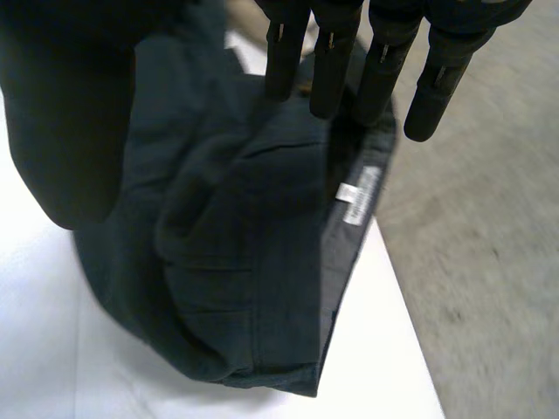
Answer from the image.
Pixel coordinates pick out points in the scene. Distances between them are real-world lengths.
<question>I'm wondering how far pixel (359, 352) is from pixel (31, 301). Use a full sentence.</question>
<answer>Measured in 3D, the distance from pixel (31, 301) to pixel (359, 352) is 39.6 cm.</answer>
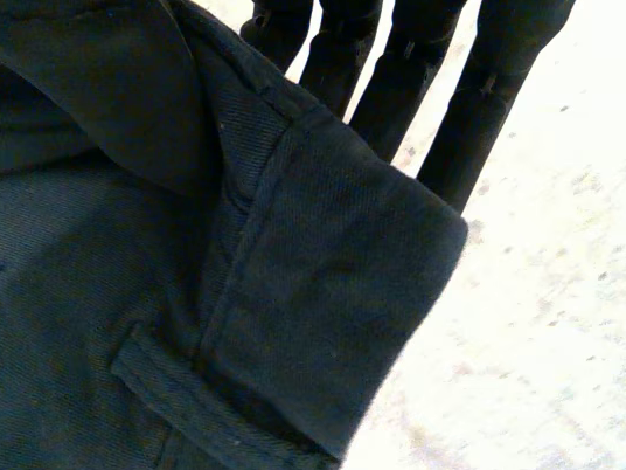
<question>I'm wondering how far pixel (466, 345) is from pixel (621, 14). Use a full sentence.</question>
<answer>Measured in 3D, the distance from pixel (621, 14) to pixel (466, 345) is 43.1 cm.</answer>
